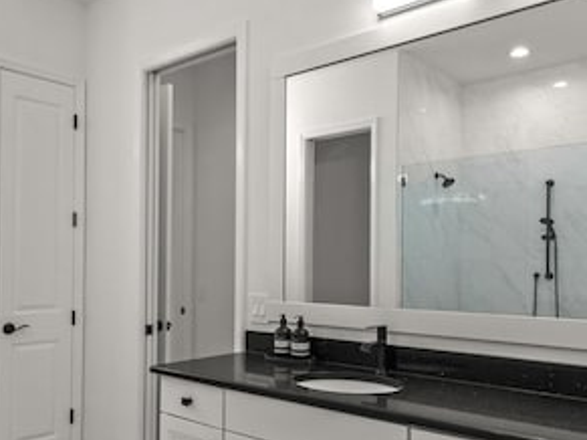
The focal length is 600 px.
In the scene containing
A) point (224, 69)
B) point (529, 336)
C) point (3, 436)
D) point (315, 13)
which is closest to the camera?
point (529, 336)

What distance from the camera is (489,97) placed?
2.00 metres

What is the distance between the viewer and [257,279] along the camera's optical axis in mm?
2692

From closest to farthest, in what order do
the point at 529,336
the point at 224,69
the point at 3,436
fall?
the point at 529,336, the point at 3,436, the point at 224,69

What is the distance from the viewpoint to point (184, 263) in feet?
13.8

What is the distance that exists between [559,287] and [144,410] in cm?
235

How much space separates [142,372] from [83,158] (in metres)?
1.39

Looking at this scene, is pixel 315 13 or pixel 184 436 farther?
pixel 315 13

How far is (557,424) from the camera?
1417mm

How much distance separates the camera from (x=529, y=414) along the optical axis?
152 cm

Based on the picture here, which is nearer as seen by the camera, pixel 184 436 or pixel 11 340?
pixel 184 436

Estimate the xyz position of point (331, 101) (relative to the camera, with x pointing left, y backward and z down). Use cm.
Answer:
(-15, -246, -47)

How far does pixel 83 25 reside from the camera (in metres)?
3.86

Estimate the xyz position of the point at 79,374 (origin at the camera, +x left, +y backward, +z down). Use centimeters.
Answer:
(131, -363, 95)

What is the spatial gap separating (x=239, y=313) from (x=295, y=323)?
0.33 meters

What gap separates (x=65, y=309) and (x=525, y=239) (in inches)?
110

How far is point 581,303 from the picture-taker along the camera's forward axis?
1744 millimetres

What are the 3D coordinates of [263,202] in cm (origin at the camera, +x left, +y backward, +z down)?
(14, -271, -7)

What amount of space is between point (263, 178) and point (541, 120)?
125cm

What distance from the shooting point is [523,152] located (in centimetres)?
190

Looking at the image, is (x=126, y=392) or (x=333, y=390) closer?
(x=333, y=390)

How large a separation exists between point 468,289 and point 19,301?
8.53 ft

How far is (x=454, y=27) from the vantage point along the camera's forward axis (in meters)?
2.08
